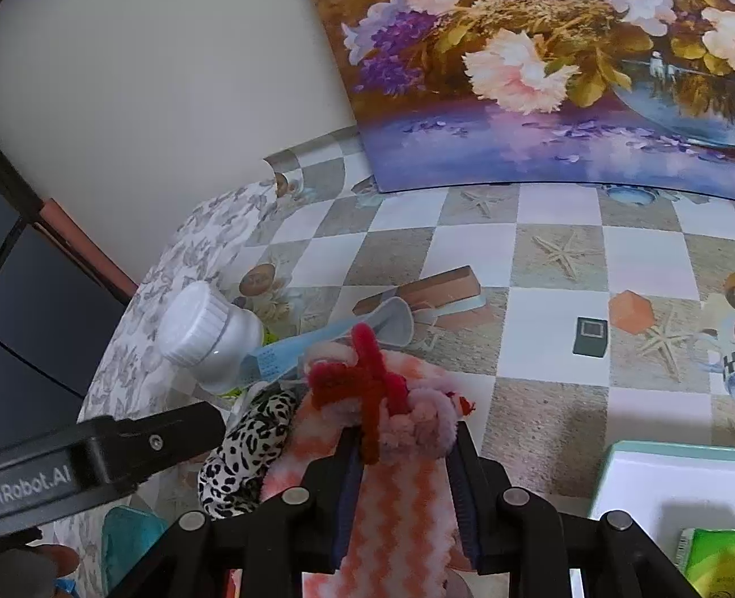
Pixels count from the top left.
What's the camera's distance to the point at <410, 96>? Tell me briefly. It's roughly 26 cm from the lens.
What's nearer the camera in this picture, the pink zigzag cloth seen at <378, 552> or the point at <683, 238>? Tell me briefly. That's the pink zigzag cloth seen at <378, 552>.
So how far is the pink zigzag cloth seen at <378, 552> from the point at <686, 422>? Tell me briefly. I get 17 cm.
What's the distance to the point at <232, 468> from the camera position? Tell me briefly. That's 14 cm.
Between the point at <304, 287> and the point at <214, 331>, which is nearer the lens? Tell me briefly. The point at <214, 331> sits closer.
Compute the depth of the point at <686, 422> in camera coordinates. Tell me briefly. About 12 cm from the camera.
